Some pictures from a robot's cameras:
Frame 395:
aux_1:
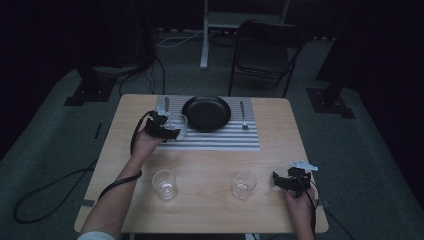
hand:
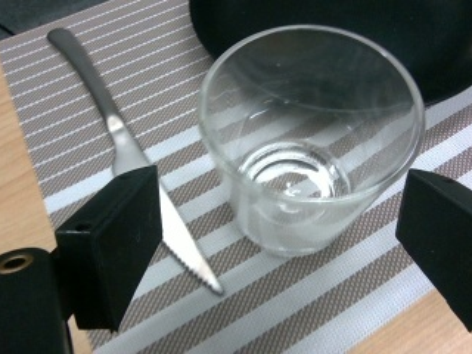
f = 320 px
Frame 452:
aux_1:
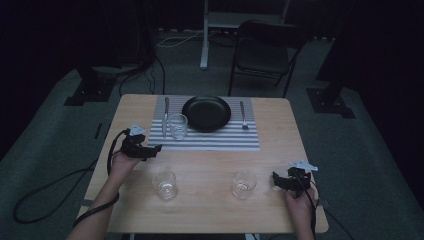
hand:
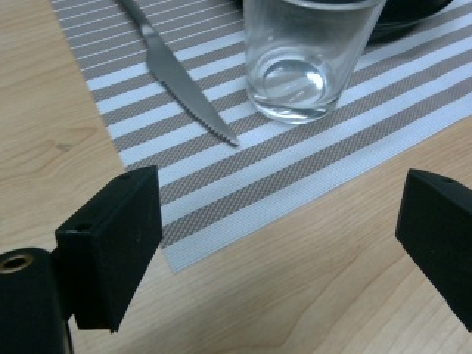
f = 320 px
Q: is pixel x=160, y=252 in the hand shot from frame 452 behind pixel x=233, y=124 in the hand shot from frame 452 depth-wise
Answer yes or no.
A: No
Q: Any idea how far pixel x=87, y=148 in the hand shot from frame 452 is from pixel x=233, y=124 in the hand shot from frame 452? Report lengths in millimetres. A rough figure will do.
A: Measured in 3D, the distance from pixel x=87, y=148 in the hand shot from frame 452 to pixel x=233, y=124 in the hand shot from frame 452 is 91 millimeters.
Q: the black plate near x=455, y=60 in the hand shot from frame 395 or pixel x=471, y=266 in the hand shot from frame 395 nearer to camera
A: In the comparison between the black plate near x=455, y=60 in the hand shot from frame 395 and pixel x=471, y=266 in the hand shot from frame 395, the closer to the camera is pixel x=471, y=266 in the hand shot from frame 395.
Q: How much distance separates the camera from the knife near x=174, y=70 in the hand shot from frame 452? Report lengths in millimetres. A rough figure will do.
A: The knife near x=174, y=70 in the hand shot from frame 452 is at a depth of 227 millimeters.
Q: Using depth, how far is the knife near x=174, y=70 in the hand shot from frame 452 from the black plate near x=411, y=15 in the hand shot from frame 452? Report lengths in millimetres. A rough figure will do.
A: The distance from the knife near x=174, y=70 in the hand shot from frame 452 to the black plate near x=411, y=15 in the hand shot from frame 452 is 179 millimeters.
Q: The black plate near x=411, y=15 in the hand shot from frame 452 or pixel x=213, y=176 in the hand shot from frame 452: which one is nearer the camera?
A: When the black plate near x=411, y=15 in the hand shot from frame 452 and pixel x=213, y=176 in the hand shot from frame 452 are compared by distance to the camera, the closer is pixel x=213, y=176 in the hand shot from frame 452.
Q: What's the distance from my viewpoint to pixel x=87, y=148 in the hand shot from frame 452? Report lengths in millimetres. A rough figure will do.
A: Judging by eye, pixel x=87, y=148 in the hand shot from frame 452 is 198 millimeters from the camera.
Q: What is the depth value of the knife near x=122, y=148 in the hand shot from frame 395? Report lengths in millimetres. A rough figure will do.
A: Measured from the camera, the knife near x=122, y=148 in the hand shot from frame 395 is 199 millimeters away.
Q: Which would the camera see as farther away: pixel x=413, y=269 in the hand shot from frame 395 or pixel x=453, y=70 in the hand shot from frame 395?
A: From the camera's viewpoint, the farther of pixel x=413, y=269 in the hand shot from frame 395 and pixel x=453, y=70 in the hand shot from frame 395 is pixel x=453, y=70 in the hand shot from frame 395.
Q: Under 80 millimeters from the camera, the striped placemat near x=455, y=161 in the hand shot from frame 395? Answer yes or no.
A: No
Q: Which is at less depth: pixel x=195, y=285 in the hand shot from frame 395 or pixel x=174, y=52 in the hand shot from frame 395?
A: Of pixel x=195, y=285 in the hand shot from frame 395 and pixel x=174, y=52 in the hand shot from frame 395, the camera is closer to pixel x=195, y=285 in the hand shot from frame 395.
